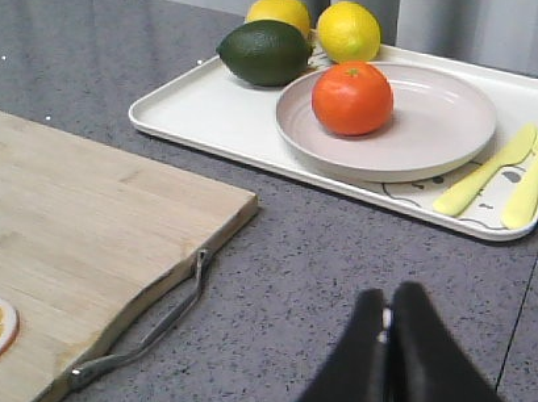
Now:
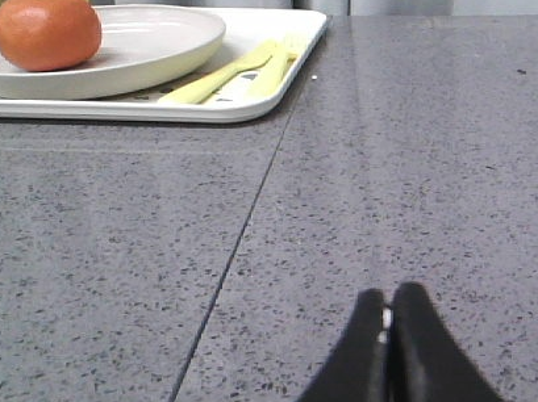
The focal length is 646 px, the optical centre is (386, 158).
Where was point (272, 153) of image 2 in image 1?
[523, 292]
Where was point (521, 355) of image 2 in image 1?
out of view
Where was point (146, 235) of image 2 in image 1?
hidden
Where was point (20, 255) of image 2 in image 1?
hidden
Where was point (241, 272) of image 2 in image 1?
out of view
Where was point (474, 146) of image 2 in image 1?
out of view
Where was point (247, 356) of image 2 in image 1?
out of view
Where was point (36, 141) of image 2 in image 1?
[338, 221]
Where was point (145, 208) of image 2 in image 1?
hidden
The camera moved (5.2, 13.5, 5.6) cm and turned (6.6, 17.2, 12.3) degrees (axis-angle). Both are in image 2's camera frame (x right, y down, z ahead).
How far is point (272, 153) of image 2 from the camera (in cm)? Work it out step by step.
Match in image 1: (523, 292)
Lens distortion: small
Without the rotation = (523, 292) rotated by (-6.6, -17.2, -12.3) degrees = (363, 355)
Parallax in y = 355 - 153 = 202 px
Pixels from centre = 355 - 158 = 197 px
Depth = (focal length × move down - pixels from centre × move ahead) / parallax = (646 × 13.5 - 197 × 5.6) / 202 = (8721 - 1103.2) / 202 = 7617.8 / 202 = 37.7 cm
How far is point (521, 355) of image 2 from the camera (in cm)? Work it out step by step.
Match in image 1: out of view, so can't triangulate
Estimated depth ≈ 22.8 cm
